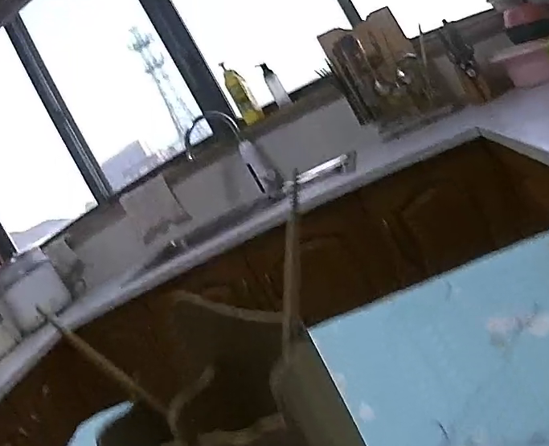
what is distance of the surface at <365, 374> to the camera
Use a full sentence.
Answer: From the lens, the surface at <365, 374> is about 45.8 centimeters away.
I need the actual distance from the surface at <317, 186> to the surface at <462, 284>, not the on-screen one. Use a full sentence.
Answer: The direct distance between the surface at <317, 186> and the surface at <462, 284> works out to 86.7 centimeters.
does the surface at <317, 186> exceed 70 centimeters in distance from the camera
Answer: yes
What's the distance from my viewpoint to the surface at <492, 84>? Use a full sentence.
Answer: The surface at <492, 84> appears at a camera distance of 148.3 centimeters.
